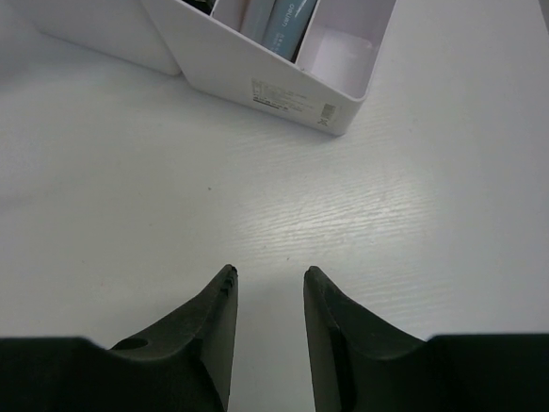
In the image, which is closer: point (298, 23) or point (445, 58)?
point (298, 23)

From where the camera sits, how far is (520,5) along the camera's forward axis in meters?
0.33

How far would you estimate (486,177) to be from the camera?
0.30 m

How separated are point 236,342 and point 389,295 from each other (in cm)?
12.5

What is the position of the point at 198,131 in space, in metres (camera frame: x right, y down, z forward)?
(-0.064, -0.062, 0.311)

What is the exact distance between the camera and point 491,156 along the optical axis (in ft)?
1.00

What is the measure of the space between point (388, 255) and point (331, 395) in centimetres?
21.6

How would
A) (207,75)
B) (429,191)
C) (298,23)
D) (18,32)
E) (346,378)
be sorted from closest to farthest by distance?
1. (346,378)
2. (298,23)
3. (207,75)
4. (429,191)
5. (18,32)

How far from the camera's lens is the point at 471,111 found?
31.1cm

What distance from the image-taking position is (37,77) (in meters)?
0.32

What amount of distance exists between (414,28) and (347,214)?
174 mm

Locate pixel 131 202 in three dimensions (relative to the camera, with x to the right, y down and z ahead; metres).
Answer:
(-0.117, -0.003, 0.303)

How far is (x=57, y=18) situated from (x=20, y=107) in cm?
8.7

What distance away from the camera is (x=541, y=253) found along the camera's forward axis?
0.29m

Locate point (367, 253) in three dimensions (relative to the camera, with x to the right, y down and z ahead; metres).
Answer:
(0.074, 0.038, 0.294)

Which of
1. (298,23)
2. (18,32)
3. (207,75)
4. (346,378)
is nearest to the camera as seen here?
(346,378)

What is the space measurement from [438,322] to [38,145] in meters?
0.36

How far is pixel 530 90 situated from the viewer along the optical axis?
1.026 ft

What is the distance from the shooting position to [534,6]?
325mm

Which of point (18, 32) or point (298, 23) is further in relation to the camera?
point (18, 32)

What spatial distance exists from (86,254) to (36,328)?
7.0cm

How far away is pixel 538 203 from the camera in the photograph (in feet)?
0.98
